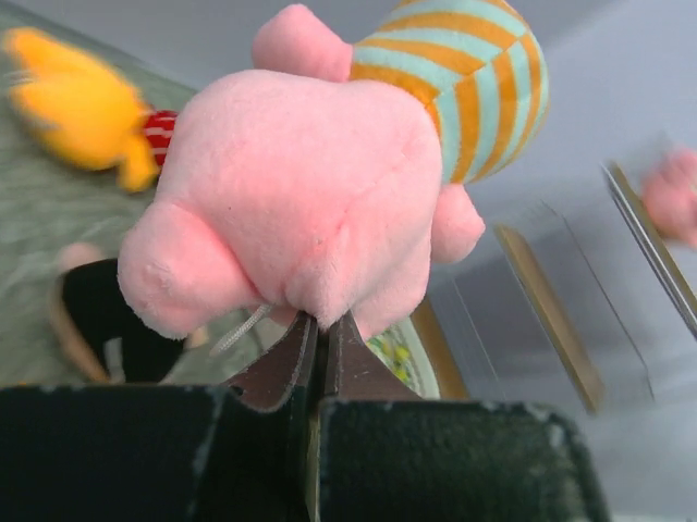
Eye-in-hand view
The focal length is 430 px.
Which sits in front relative to the camera, the surface at (628, 250) or the surface at (183, 262)? Answer in JSON.
Answer:
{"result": "surface at (183, 262)"}
distance from camera to the surface at (26, 96)? Answer in cm. Answer in JSON.
Answer:
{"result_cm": 34.5}
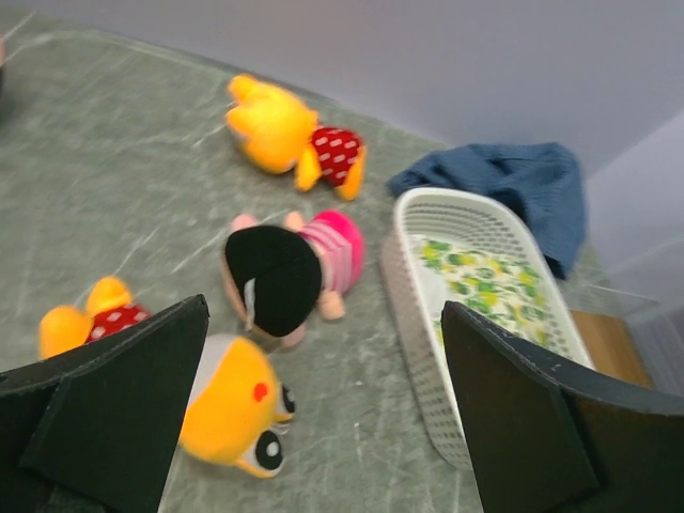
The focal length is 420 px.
Which sits in front relative to the camera, the surface at (530, 450) or the surface at (105, 129)? Answer in JSON.
Answer:
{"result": "surface at (530, 450)"}
distance from camera to the surface at (309, 146)? Answer in cm. Answer in JSON.
Answer:
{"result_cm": 53.1}
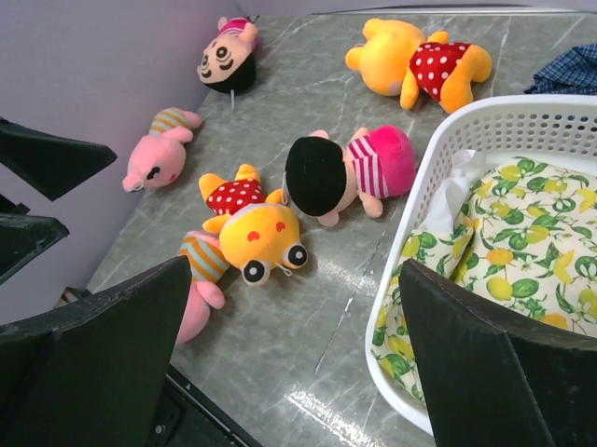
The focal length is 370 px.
Which sits in front relative to the camera, the surface at (151, 401) or the surface at (534, 272)? Answer in JSON.
Answer:
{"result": "surface at (151, 401)"}
distance from camera to the surface at (315, 178)? Answer in cm. Answer in JSON.
Answer:
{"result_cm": 47.9}
